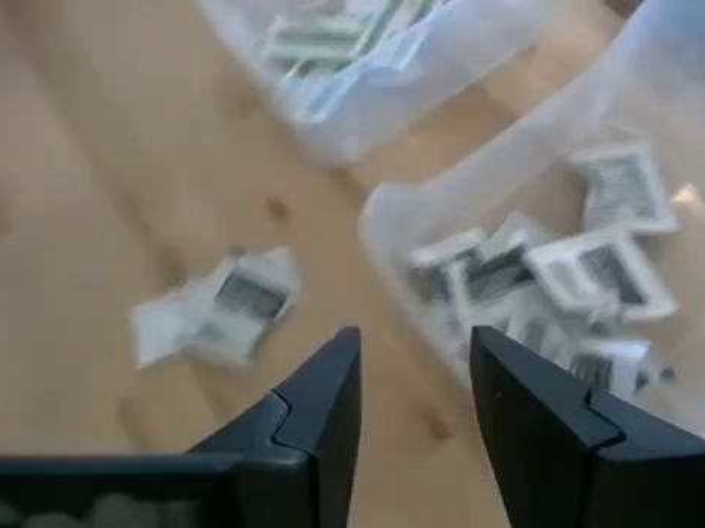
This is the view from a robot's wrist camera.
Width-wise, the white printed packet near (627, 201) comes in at 4.5cm.
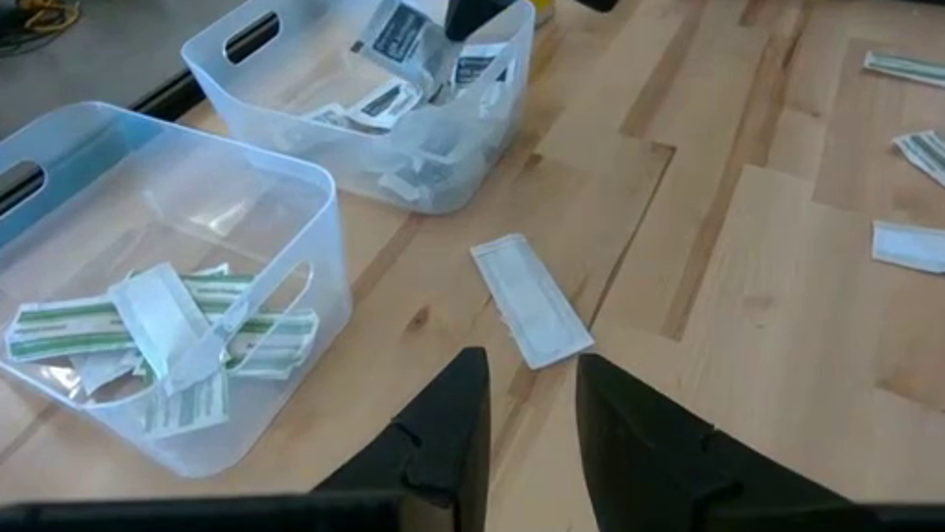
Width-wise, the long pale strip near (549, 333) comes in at 3.4cm.
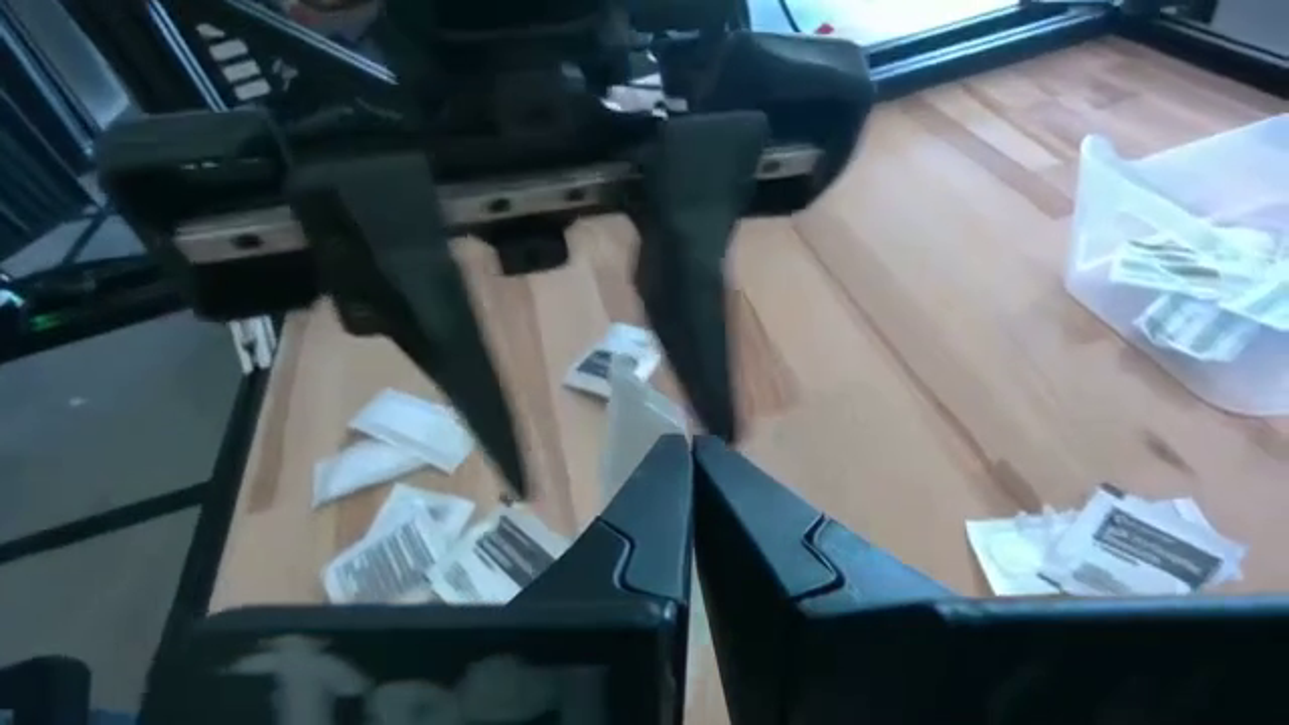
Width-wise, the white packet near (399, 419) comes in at 3.2cm.
